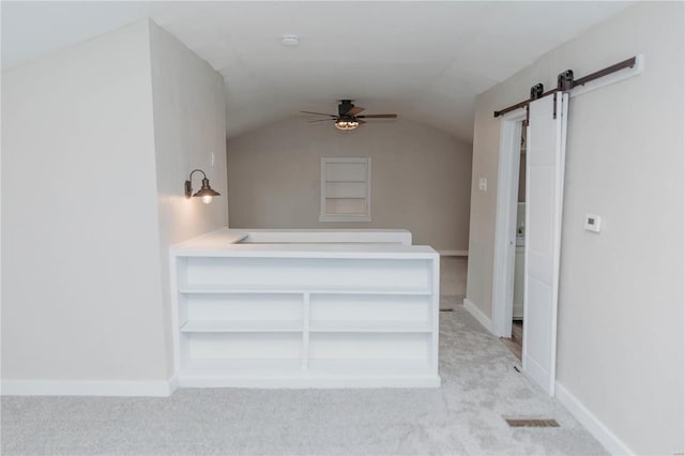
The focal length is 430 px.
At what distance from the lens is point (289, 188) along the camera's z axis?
7.42 meters

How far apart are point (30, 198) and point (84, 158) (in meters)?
0.41

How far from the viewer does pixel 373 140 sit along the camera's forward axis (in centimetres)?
733

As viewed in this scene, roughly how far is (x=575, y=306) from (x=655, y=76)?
1.29m

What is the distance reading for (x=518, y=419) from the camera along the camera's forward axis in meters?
2.45

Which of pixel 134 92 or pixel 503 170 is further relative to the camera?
pixel 503 170

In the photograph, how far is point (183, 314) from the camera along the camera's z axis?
9.47 feet

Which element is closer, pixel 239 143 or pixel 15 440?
pixel 15 440

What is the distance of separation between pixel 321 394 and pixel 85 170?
1981 millimetres

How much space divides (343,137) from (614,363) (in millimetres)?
5783

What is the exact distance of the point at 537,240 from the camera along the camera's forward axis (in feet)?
9.20

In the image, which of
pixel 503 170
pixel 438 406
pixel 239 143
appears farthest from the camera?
pixel 239 143

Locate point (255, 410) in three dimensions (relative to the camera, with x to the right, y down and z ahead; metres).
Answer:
(-0.52, 1.08, 2.54)

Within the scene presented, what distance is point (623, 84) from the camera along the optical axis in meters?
2.09

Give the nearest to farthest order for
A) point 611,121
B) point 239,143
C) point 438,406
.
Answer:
point 611,121 < point 438,406 < point 239,143

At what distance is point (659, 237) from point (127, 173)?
2747 millimetres

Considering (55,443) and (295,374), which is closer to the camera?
(55,443)

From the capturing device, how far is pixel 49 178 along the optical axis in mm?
2537

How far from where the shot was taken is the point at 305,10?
98.0 inches

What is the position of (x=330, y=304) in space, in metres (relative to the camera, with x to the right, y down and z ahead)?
(-0.09, 0.53, 2.98)

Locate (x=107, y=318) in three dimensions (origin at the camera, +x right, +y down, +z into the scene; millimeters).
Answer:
(-1450, 558, 2641)

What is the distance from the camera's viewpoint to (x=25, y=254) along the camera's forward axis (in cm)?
259

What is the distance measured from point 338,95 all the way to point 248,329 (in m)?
3.25
